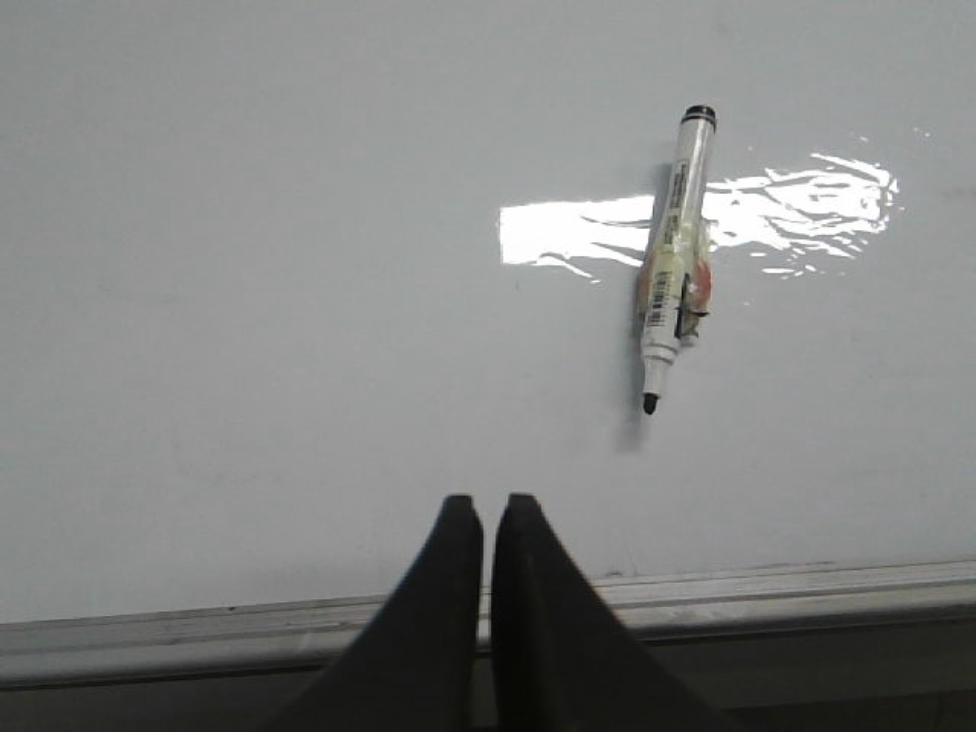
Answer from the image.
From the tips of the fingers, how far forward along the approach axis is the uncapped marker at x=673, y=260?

19.2 centimeters more.

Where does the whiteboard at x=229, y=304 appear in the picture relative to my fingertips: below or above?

The whiteboard at x=229, y=304 appears above the fingertips in the picture.

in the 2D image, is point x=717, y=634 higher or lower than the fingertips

Point x=717, y=634 is lower in the 2D image.

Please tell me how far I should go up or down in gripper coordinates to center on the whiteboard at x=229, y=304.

You'd move 2.6 centimeters down.

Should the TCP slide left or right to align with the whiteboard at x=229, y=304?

Left, judging by the image.

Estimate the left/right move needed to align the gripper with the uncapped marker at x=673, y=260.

Best guess: 7.6 centimeters to the right.

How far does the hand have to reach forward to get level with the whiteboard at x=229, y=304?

I'd say 20.3 centimeters.

